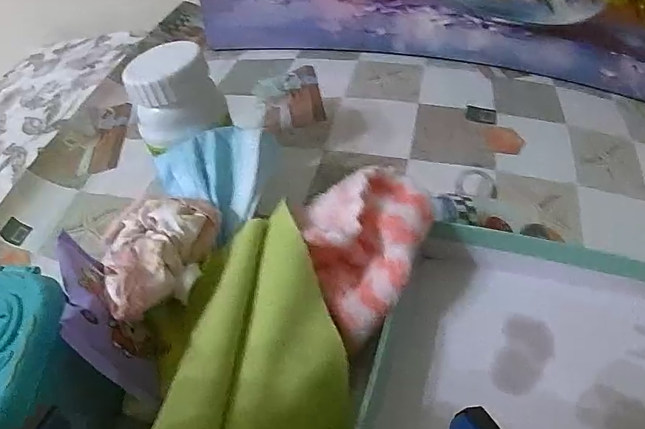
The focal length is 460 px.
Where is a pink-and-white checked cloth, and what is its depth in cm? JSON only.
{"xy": [365, 249], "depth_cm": 20.6}
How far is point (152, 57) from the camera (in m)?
0.25
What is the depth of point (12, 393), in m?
0.15
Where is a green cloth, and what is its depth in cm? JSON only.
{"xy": [255, 419], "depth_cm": 17.1}
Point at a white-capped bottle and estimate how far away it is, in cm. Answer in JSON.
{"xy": [173, 94], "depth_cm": 23.9}
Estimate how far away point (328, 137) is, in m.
0.32
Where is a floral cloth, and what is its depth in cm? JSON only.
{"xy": [159, 249], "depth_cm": 19.3}
